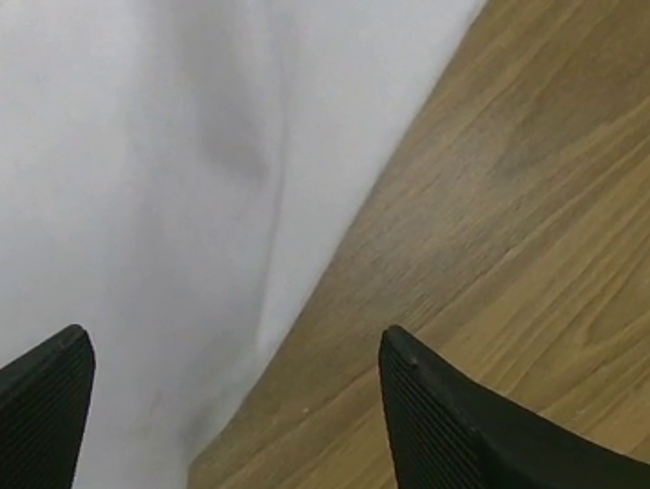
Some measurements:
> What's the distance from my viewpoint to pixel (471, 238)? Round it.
Roughly 9 inches from the viewpoint.
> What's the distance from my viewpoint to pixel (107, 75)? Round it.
Roughly 7 inches from the viewpoint.
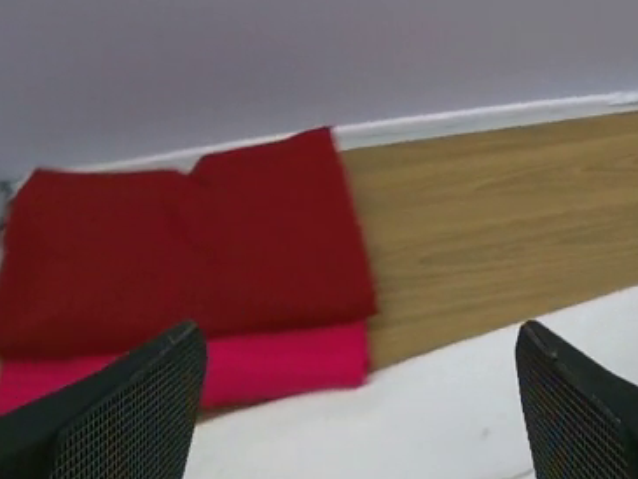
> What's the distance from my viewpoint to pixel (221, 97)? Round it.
Roughly 25 inches from the viewpoint.
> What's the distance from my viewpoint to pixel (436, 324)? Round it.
Roughly 20 inches from the viewpoint.
